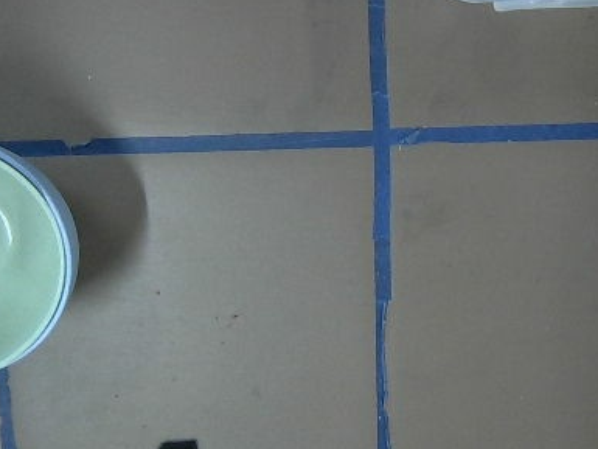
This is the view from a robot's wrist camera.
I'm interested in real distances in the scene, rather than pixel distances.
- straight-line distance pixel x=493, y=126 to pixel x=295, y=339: 18.1 cm
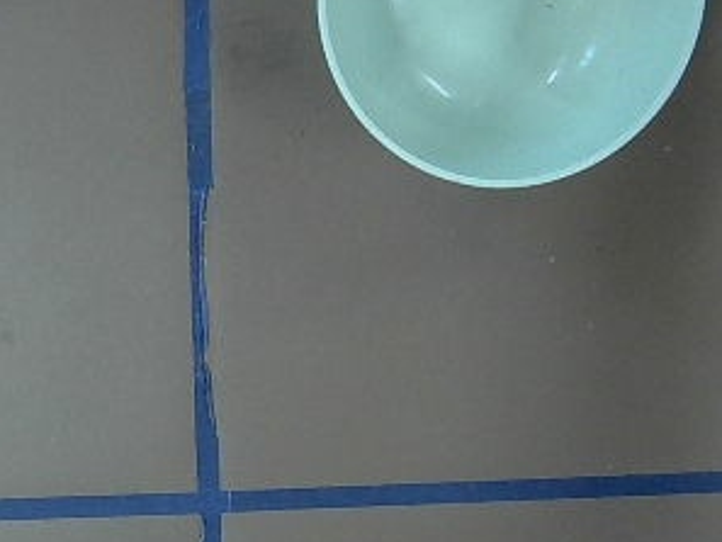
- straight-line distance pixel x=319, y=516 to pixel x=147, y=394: 9.4 cm
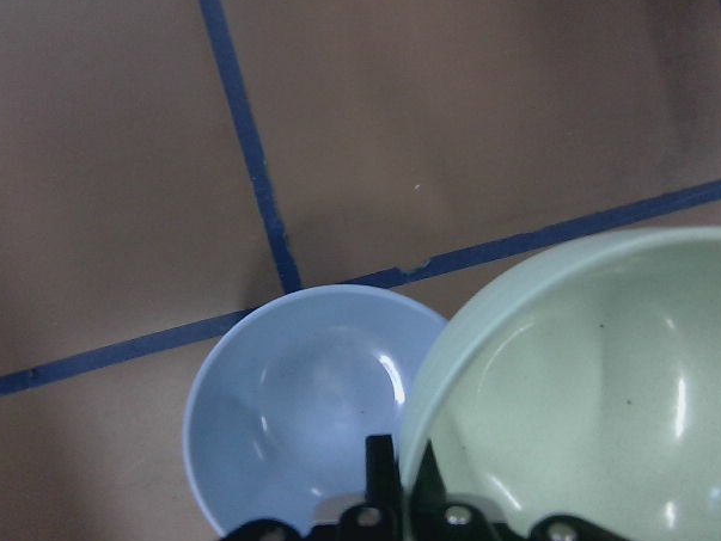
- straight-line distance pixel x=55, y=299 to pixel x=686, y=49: 33.6 cm
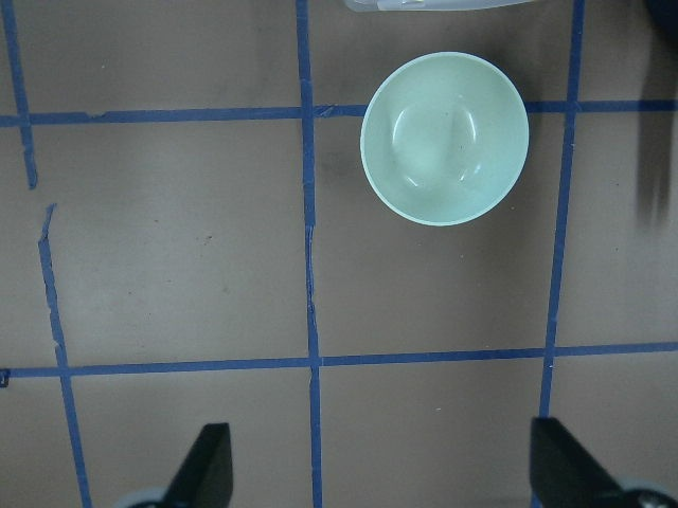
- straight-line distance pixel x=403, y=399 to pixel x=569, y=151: 29.1 cm
